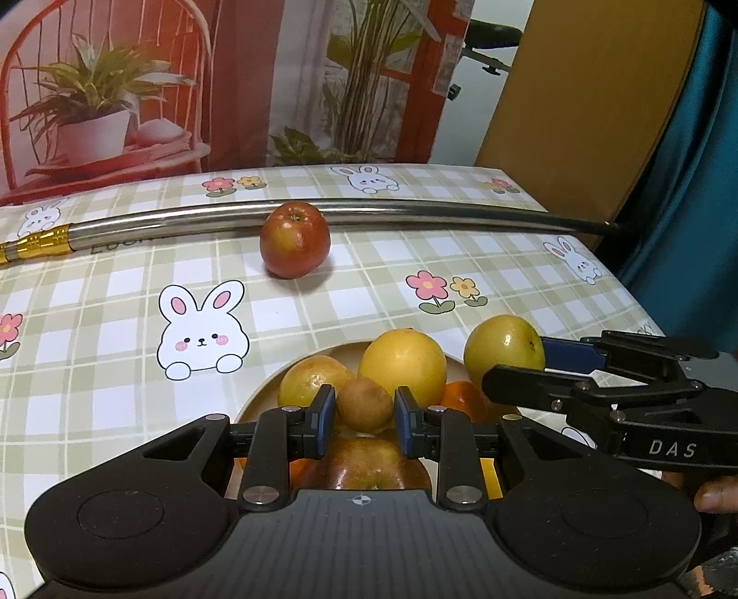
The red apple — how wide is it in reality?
My estimate is 0.059 metres.
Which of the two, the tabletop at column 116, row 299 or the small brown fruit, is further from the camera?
The tabletop, by depth.
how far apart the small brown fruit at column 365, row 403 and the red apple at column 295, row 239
Roughly 0.161 metres in a straight line.
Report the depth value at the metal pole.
Depth: 0.366 metres.
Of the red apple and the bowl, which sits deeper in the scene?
The red apple, it's more distant.
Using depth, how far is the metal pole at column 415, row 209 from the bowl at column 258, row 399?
~0.269 metres
